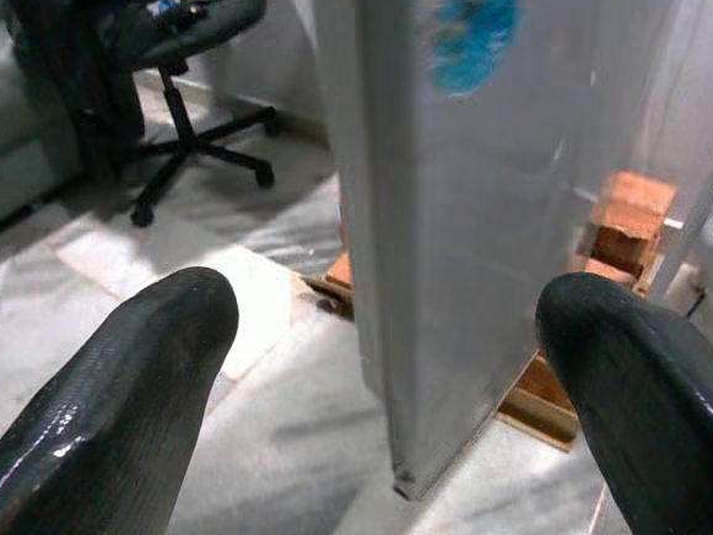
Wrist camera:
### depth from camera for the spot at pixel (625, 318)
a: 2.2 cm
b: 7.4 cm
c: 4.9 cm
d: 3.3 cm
b

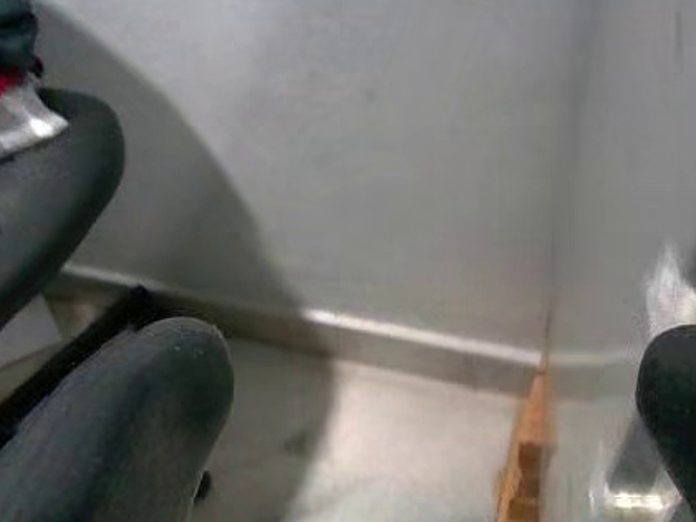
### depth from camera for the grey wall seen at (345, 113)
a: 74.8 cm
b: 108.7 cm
a

